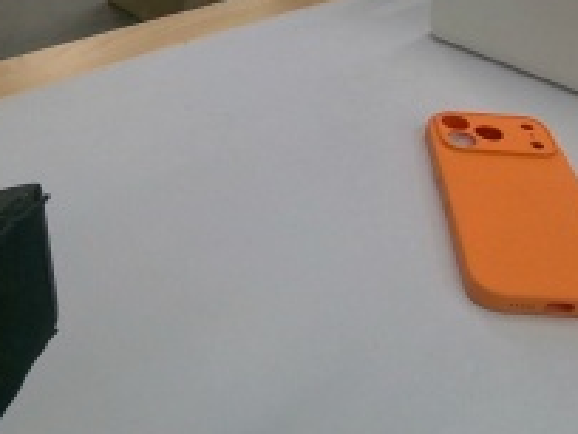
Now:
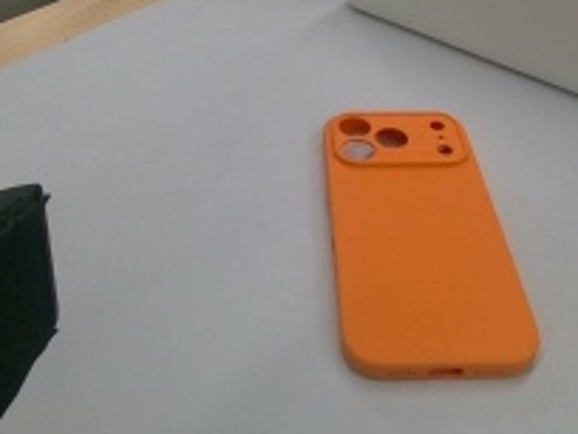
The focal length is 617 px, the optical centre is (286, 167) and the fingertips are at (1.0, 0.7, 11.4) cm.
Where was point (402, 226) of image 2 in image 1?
[508, 197]
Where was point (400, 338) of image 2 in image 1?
[518, 277]
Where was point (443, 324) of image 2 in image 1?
[553, 270]
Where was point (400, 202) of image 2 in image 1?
[504, 180]
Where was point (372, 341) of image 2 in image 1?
[494, 276]
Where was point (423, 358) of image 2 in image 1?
[540, 292]
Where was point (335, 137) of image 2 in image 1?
[440, 128]
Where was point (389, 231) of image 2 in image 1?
[497, 199]
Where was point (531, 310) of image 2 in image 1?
out of view
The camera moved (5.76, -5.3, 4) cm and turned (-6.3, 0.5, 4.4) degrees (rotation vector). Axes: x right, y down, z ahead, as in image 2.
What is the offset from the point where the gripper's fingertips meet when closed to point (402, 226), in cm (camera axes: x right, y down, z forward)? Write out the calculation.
In image 1: (508, 197)
Lens distortion: small
Corrected for the turn = (508, 197) rotated by (6.3, -0.5, -4.4) degrees = (501, 112)
Disparity in y = 112 - 226 = -114 px
Pixels from centre = 112 - 167 = -55 px
Depth = (focal length · move down - pixels from centre · move ahead) / disparity = (617 · (-5.3) - (-55) · 4) / (-114) = (-3270.1 - (-220)) / (-114) = -3050.1 / (-114) = 26.8 cm
Right of the camera = (x - centre x) · depth / focal length = (402 - 286) · 26.8 / 617 = 5.0 cm
Down from the camera = (y - centre y) · depth / focal length = (226 - 167) · 26.8 / 617 = 2.6 cm
Offset = (right, down, depth) - fingertips = (5.0, 2.6, 26.8) - (1.0, 0.7, 11.4) = (4.0, 1.9, 15.4) cm
If I closed now, would that point be between the fingertips? no
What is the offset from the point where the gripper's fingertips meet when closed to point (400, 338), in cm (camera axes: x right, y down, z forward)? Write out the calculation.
In image 1: (518, 277)
Lens distortion: small
Corrected for the turn = (518, 277) rotated by (6.3, -0.5, -4.4) degrees = (514, 190)
Disparity in y = 190 - 338 = -148 px
Pixels from centre = 190 - 167 = 23 px
Depth = (focal length · move down - pixels from centre · move ahead) / disparity = (617 · (-5.3) - 23 · 4) / (-148) = (-3270.1 - 92) / (-148) = -3362.1 / (-148) = 22.7 cm
Right of the camera = (x - centre x) · depth / focal length = (400 - 286) · 22.7 / 617 = 4.2 cm
Down from the camera = (y - centre y) · depth / focal length = (338 - 167) · 22.7 / 617 = 6.3 cm
Offset = (right, down, depth) - fingertips = (4.2, 6.3, 22.7) - (1.0, 0.7, 11.4) = (3.2, 5.6, 11.3) cm
If I closed now, would that point be between the fingertips? no
